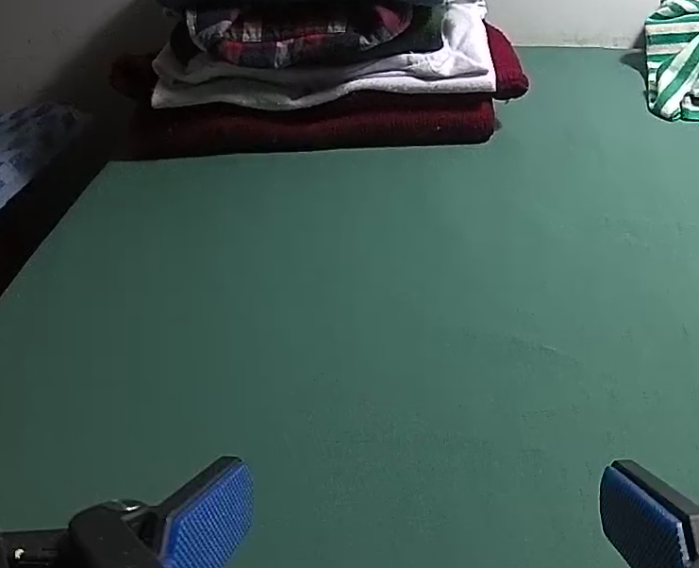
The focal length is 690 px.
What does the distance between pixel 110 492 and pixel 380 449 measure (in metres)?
0.118

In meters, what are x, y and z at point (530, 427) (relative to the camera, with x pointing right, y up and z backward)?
(0.075, -0.060, -0.283)

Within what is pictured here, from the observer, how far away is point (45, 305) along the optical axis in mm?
390

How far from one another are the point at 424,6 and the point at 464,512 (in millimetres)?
341

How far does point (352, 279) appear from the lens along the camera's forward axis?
37.7cm

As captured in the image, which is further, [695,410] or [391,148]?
[391,148]

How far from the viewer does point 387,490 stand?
26.8 cm

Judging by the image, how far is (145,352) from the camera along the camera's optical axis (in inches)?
13.68

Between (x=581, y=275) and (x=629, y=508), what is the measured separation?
0.268 meters

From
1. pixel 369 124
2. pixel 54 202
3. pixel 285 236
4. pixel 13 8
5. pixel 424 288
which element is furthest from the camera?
pixel 54 202

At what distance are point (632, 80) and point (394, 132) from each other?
237mm

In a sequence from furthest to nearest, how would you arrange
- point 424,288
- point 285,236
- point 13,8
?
1. point 13,8
2. point 285,236
3. point 424,288

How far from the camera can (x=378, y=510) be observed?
26.0cm

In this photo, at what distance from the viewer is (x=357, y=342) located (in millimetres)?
338

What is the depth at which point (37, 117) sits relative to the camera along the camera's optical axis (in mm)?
659

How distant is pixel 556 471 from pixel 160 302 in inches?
8.97

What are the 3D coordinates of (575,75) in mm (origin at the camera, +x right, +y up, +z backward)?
(195, 185, -574)

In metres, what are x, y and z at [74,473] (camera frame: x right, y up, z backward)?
(-0.125, -0.083, -0.289)

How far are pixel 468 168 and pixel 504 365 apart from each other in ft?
0.610

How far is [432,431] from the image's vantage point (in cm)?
28.8

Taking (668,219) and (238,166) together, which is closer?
(668,219)

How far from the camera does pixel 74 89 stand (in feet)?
2.392

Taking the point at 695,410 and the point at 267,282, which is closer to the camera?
the point at 695,410
